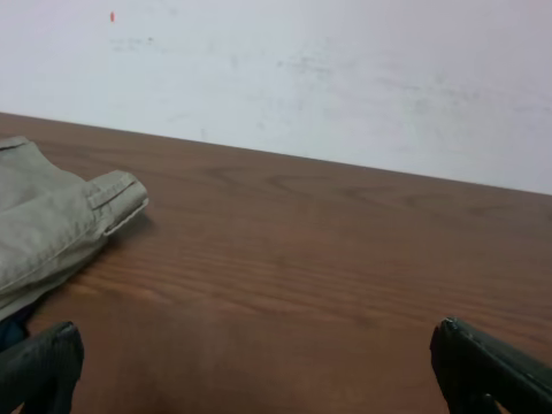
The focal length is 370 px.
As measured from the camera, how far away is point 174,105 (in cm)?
57.8

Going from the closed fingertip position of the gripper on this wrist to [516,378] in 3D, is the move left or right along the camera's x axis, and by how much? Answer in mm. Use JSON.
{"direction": "right", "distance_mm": 49}

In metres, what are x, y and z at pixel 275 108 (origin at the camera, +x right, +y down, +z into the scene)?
(-0.002, -0.154, 0.585)

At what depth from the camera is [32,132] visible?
1.740 ft

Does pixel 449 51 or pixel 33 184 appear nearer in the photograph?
pixel 33 184

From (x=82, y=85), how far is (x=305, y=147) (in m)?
0.363

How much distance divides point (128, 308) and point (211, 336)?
0.072 metres

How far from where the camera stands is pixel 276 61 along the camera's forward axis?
0.550 metres

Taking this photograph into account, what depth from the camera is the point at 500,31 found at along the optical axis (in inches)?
21.28

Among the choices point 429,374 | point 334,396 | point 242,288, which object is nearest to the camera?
point 334,396

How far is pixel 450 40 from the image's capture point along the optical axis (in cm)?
54.4

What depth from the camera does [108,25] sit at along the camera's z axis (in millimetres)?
518

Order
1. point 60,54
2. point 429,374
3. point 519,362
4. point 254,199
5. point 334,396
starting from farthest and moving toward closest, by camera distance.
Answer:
1. point 60,54
2. point 254,199
3. point 429,374
4. point 334,396
5. point 519,362

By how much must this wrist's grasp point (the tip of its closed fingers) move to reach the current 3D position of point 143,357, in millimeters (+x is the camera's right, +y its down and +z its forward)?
(-91, 76, 172)

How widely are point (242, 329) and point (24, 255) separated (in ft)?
0.555

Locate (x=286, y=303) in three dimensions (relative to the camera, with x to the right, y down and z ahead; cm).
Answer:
(0.9, 8.7, 34.0)

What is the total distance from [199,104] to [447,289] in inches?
16.84

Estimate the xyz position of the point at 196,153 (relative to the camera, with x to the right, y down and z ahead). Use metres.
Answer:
(-0.123, -0.082, 0.568)

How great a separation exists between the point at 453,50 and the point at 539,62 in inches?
5.23

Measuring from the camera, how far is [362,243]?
445 mm

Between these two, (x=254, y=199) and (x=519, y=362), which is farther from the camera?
(x=254, y=199)

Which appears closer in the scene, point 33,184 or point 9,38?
point 33,184

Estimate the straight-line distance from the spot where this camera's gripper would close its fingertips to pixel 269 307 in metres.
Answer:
0.242

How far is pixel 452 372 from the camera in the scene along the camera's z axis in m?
0.087

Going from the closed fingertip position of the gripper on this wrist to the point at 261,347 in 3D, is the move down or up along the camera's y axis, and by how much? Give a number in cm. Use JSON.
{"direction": "down", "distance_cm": 7.7}

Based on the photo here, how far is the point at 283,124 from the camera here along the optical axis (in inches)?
23.60

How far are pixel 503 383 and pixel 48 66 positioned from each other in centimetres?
65.4
